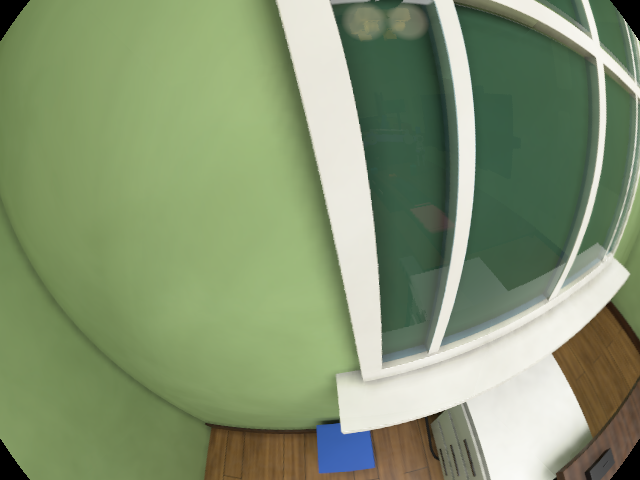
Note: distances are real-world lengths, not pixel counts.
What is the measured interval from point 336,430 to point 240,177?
3.556 feet

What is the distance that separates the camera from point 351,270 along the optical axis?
0.297 metres

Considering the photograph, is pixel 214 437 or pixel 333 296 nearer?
pixel 333 296

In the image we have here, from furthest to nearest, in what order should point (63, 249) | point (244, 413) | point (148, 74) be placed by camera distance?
point (244, 413) → point (63, 249) → point (148, 74)

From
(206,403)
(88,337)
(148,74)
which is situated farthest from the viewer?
(206,403)

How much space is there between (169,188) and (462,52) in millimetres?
410

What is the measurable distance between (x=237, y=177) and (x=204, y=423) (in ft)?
5.272

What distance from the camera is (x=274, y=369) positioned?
0.519 meters

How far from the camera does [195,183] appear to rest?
0.862ft

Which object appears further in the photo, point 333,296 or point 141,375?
point 141,375

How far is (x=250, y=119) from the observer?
228mm

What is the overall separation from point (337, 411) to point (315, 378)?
405 millimetres

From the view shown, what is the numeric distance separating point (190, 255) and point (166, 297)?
144 mm

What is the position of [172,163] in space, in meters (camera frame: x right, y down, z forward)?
(-0.195, -0.101, 0.245)

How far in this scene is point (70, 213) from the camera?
0.844ft

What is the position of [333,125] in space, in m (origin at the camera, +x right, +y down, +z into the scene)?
(0.013, -0.112, 0.202)

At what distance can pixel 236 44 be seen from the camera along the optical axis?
0.579 ft

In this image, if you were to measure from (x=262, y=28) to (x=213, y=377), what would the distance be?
0.818 metres

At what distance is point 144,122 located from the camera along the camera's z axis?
20.9cm

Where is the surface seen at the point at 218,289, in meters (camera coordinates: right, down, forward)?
(-0.176, 0.086, 0.361)

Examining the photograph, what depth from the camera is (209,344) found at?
456 millimetres

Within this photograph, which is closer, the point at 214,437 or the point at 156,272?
the point at 156,272

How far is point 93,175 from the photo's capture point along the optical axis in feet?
0.759
